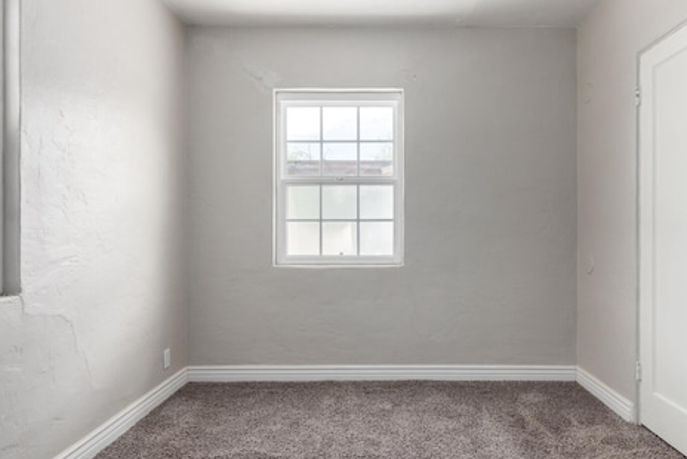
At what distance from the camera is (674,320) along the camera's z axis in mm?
2302

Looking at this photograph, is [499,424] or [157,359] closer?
[499,424]

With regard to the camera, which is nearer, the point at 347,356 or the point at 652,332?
the point at 652,332

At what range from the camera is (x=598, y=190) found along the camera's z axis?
309 cm

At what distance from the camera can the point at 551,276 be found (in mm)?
3455

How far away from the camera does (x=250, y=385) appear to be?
353 centimetres

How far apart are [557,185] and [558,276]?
2.22ft

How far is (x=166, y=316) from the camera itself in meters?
3.35

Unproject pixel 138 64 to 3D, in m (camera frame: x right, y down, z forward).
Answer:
(-1.22, -0.99, 2.96)

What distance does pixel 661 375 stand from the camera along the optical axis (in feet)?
7.94

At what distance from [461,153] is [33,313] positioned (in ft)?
9.03

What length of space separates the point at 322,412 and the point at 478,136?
2.22 m

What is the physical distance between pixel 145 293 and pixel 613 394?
299cm

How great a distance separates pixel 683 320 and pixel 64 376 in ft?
9.72

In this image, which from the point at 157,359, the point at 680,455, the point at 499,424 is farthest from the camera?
the point at 157,359

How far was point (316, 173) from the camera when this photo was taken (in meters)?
3.68

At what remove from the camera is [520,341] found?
348 centimetres

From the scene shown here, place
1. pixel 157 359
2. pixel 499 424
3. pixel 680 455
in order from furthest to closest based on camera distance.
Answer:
pixel 157 359
pixel 499 424
pixel 680 455

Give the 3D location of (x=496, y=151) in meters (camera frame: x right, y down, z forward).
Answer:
(1.15, -0.58, 3.48)

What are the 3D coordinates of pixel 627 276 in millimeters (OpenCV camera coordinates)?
(1712, 281, 2739)

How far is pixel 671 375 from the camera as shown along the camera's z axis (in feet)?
7.63

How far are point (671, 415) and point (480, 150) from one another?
2.06m

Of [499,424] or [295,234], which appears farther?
[295,234]
